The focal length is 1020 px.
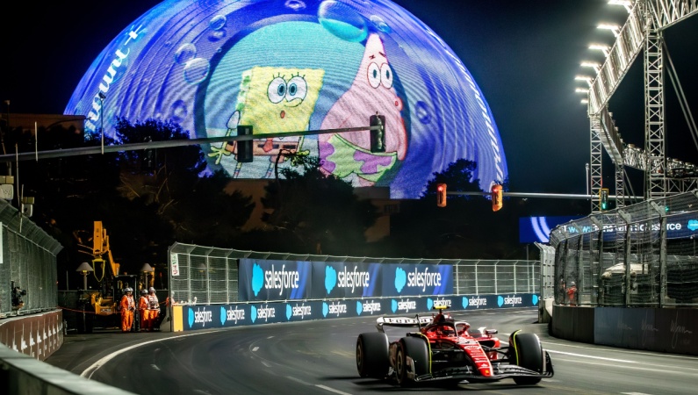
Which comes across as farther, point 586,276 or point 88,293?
point 88,293

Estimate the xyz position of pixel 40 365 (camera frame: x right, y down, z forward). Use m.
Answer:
(-1.93, 1.05, 6.36)

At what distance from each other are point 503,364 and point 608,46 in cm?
3169

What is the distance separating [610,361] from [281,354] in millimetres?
6964

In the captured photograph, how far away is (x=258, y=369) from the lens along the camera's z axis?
17625 millimetres

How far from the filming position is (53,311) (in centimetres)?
2423

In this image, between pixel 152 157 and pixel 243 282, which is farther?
pixel 243 282

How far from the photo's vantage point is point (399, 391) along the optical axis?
1348 centimetres

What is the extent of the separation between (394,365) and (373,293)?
1444 inches

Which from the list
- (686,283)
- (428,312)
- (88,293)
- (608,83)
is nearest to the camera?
(686,283)

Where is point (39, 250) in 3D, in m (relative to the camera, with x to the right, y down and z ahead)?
(-7.33, 1.26, 24.03)

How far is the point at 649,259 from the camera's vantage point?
2152 centimetres

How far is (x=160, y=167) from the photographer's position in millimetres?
72562

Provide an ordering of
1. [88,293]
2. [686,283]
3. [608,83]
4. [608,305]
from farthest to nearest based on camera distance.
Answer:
1. [608,83]
2. [88,293]
3. [608,305]
4. [686,283]

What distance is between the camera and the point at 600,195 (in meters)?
46.7

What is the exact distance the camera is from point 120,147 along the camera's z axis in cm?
2508

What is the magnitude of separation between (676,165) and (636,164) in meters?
2.94

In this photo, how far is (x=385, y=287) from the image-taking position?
51.7 m

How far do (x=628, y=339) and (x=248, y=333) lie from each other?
12.9 metres

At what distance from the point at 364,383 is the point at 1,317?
5963 mm

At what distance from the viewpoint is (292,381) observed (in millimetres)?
15094

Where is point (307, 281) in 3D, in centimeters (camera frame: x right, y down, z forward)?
(-182, 370, 4484)

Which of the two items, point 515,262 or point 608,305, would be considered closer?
point 608,305
